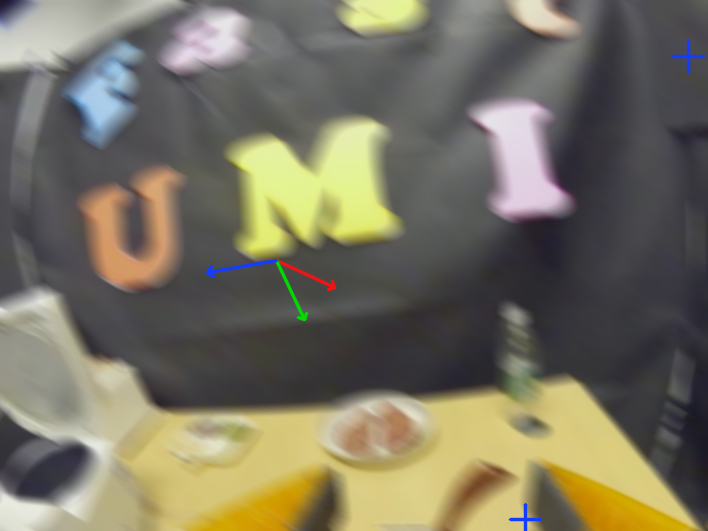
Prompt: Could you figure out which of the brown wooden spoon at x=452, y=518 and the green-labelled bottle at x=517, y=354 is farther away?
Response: The green-labelled bottle

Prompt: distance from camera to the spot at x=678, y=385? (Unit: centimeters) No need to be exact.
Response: 71 centimetres

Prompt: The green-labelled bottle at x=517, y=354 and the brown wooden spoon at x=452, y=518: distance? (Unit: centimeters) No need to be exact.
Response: 35 centimetres

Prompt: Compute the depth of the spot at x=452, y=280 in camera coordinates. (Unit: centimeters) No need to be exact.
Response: 79 centimetres

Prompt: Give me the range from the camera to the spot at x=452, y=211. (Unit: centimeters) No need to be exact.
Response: 79 centimetres

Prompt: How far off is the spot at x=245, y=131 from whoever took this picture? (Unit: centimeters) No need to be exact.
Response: 85 centimetres

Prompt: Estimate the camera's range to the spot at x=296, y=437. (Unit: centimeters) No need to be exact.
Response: 64 centimetres

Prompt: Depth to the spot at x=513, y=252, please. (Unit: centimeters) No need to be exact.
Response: 77 centimetres

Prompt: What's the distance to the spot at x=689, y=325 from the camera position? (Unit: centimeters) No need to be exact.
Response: 68 centimetres

